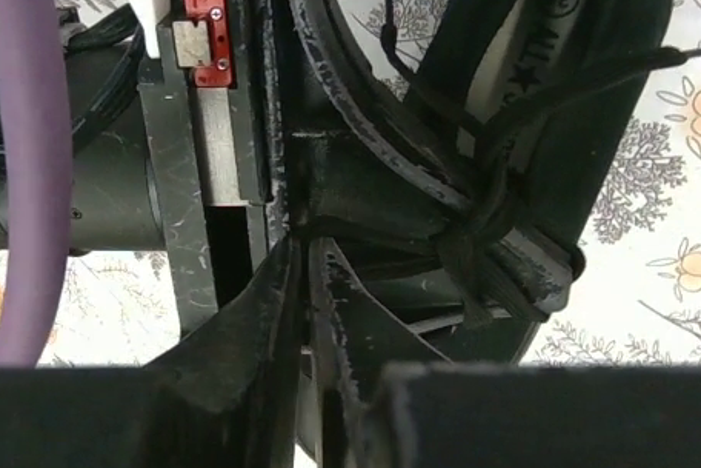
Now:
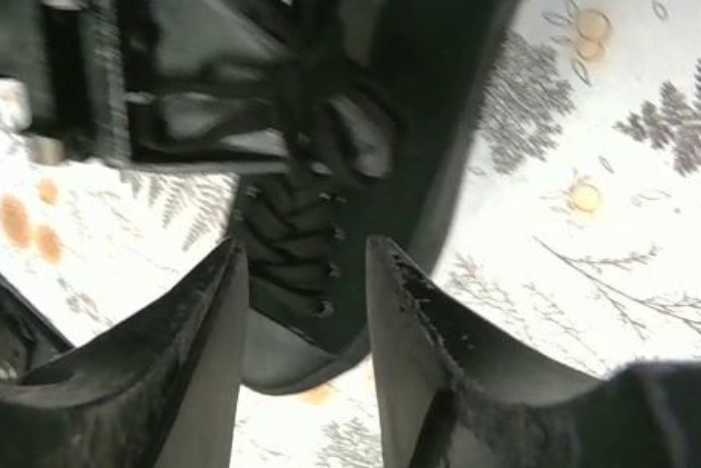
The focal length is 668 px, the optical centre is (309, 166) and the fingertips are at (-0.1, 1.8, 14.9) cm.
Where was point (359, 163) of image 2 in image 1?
[542, 302]
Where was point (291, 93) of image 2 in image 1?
[469, 241]
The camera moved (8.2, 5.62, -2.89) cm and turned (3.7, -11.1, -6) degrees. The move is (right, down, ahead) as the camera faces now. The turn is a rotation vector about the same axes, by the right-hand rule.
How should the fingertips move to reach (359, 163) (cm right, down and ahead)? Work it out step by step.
Match in image 1: (542, 302)
Lens distortion: small
Corrected for the turn = (542, 302) rotated by (-3.7, 11.1, 6) degrees = (685, 396)
Parallax in x = 685 − 359 = 326 px
Pixels from centre = 685 − 309 = 376 px
Depth = (focal length × move right − pixels from centre × move ahead) ÷ parallax = (668 × 8.2 − 376 × (-2.89)) ÷ 326 = (5477.6 − (-1086.64)) ÷ 326 = 6564.24 ÷ 326 = 20.1 cm
Right of the camera = (x − centre x) × depth ÷ focal length = (359 − 309) × 20.1 ÷ 668 = 1.5 cm
Down from the camera = (y − centre y) × depth ÷ focal length = (163 − 166) × 20.1 ÷ 668 = -0.1 cm
Offset = (right, down, depth) − fingertips = (1.5, -0.1, 20.1) − (-0.1, 1.8, 14.9) = (1.6, -1.9, 5.2) cm
Between the fingers? no
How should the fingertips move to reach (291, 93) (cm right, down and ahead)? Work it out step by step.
Match in image 1: (469, 241)
Lens distortion: small
Corrected for the turn = (469, 241) rotated by (-3.7, 11.1, 6) degrees = (605, 317)
Parallax in x = 605 − 291 = 314 px
Pixels from centre = 605 − 309 = 296 px
Depth = (focal length × move right − pixels from centre × move ahead) ÷ parallax = (668 × 8.2 − 296 × (-2.89)) ÷ 314 = (5477.6 − (-855.44)) ÷ 314 = 6333.04 ÷ 314 = 20.2 cm
Right of the camera = (x − centre x) × depth ÷ focal length = (291 − 309) × 20.2 ÷ 668 = -0.5 cm
Down from the camera = (y − centre y) × depth ÷ focal length = (93 − 166) × 20.2 ÷ 668 = -2.2 cm
Offset = (right, down, depth) − fingertips = (-0.5, -2.2, 20.2) − (-0.1, 1.8, 14.9) = (-0.4, -4.0, 5.3) cm
Between the fingers? no
